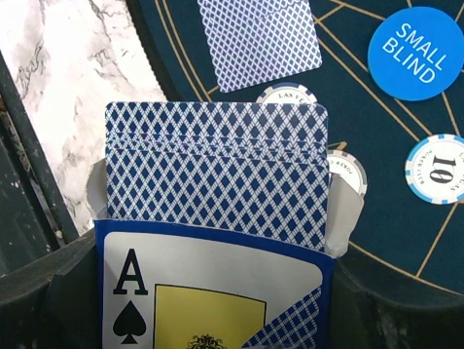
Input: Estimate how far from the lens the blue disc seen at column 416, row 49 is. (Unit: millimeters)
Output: 208
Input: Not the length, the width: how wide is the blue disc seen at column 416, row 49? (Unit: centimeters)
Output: 5.1
